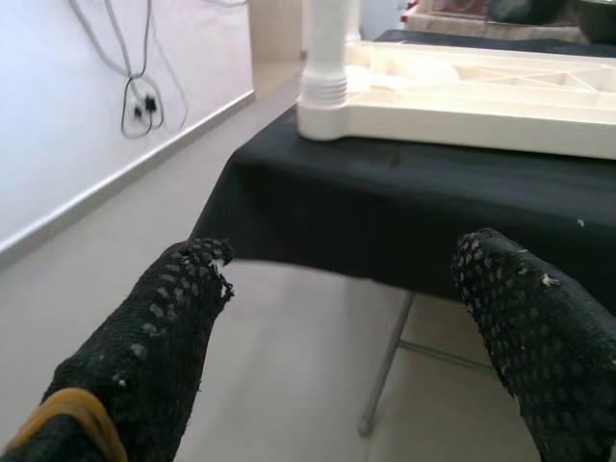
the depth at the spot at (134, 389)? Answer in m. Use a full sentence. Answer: The camera is separated from the spot at (134, 389) by 0.062 m.
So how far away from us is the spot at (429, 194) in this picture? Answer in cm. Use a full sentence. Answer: The estimated depth of the spot at (429, 194) from the camera is 31.7 cm.
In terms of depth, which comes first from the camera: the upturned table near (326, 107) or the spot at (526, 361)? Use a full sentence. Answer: Looking at the upturned table near (326, 107) and the spot at (526, 361), the camera sits closer to the spot at (526, 361).
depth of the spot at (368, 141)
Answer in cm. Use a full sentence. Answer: Seen from the camera, the spot at (368, 141) lies at a depth of 38.9 cm.
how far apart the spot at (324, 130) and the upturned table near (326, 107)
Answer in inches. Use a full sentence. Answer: Measured in 3D, the distance from the spot at (324, 130) to the upturned table near (326, 107) is 1.0 in.
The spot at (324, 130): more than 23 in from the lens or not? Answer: no
